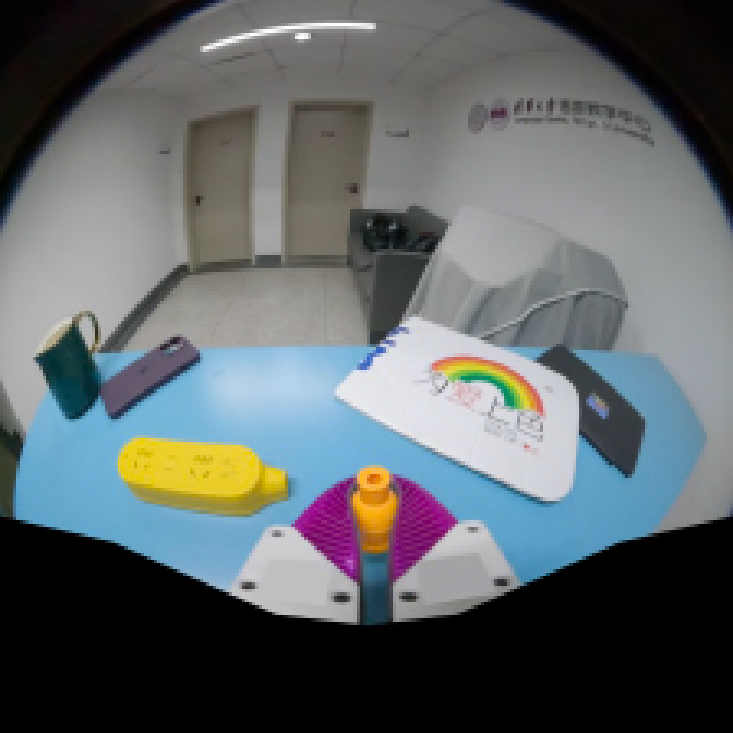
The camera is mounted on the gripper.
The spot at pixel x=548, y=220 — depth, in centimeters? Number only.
114.3
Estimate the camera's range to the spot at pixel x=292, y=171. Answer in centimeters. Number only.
261.2
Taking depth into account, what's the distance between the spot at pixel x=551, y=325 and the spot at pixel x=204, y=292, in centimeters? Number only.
285.8
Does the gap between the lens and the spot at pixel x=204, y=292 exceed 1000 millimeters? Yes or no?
Yes
